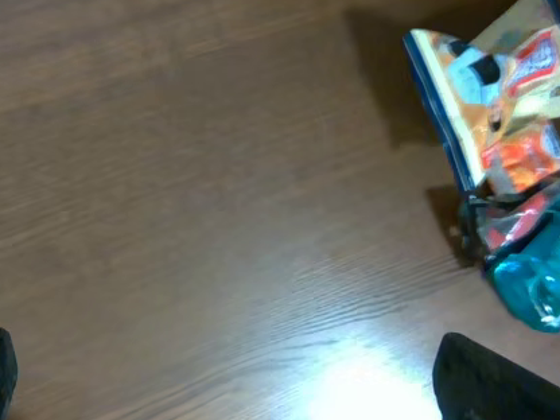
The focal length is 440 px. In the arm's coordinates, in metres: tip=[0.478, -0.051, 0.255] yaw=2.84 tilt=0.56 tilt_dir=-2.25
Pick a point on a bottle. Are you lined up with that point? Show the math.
Bottle: pixel (545, 276)
Going straight down, the gripper lands at: (150, 265)
Gap right in the image: about 0.351 m
Gap up in the image: about -0.012 m
Image right, in the arm's axes = (cos(yaw), sin(yaw)) = (cos(2.84), sin(2.84)) = (-0.955, 0.297)
Image up, in the arm's axes = (-sin(yaw), cos(yaw)) = (-0.297, -0.955)
Move = gap right * image right + gap up * image up = 0.351 * (-0.955, 0.297) + (-0.012) * (-0.297, -0.955) = (-0.332, 0.116) m
New position = tip + move = (0.478, -0.051) + (-0.332, 0.116) = (0.146, 0.065) m
Distance to move = sqrt((-0.332)^2 + 0.116^2) = 0.352 m
Lined up (within 0.02 m)? 0.352 >= 0.02, so no
